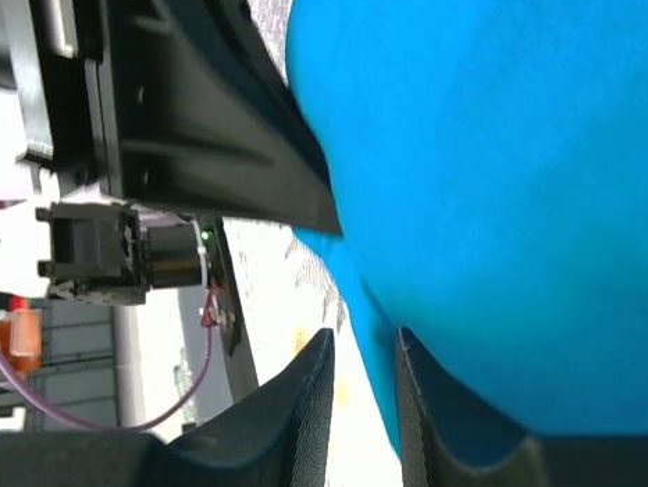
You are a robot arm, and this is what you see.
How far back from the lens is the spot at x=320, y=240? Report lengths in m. 0.208
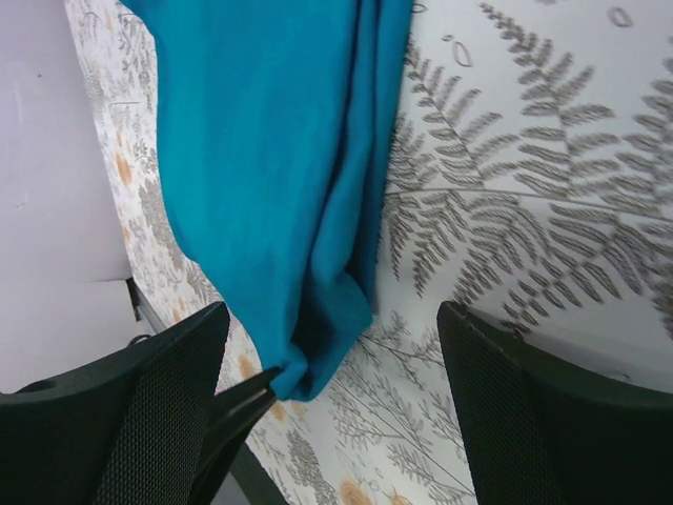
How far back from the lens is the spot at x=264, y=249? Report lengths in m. 0.188
